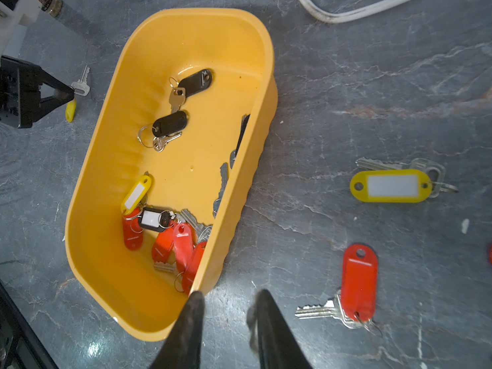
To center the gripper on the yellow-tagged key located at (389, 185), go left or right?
right
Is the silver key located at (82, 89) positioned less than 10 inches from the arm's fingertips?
no
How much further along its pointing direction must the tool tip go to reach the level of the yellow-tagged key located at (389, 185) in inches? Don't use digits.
three inches
